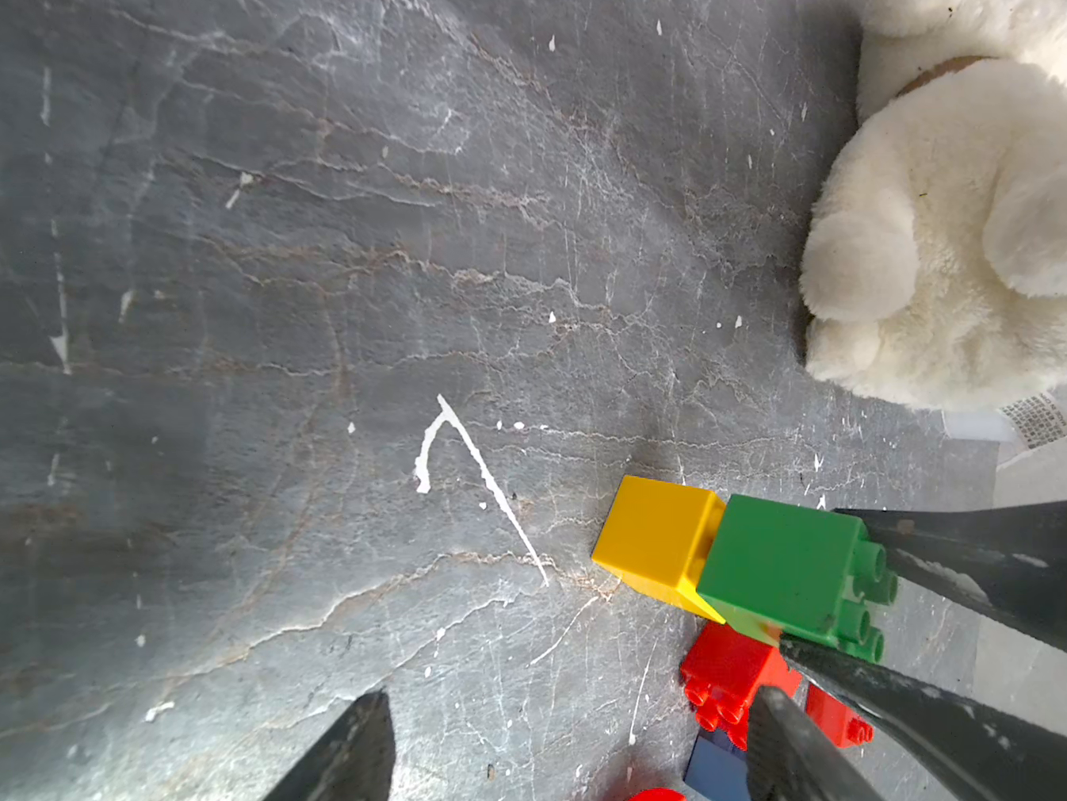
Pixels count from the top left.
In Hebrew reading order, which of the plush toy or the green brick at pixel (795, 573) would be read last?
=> The green brick
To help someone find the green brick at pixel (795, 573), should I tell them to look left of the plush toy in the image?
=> Yes
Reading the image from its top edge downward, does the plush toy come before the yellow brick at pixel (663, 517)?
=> Yes
